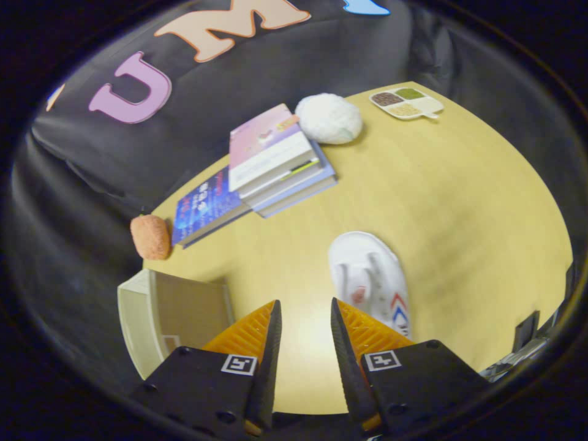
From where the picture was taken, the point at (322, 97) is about 0.312 m away.
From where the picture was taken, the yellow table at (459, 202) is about 0.227 m away.
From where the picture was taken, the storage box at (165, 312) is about 0.212 m away.
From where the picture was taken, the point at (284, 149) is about 0.328 m away.
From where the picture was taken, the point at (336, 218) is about 0.324 m away.
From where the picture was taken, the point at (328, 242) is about 0.313 m away.
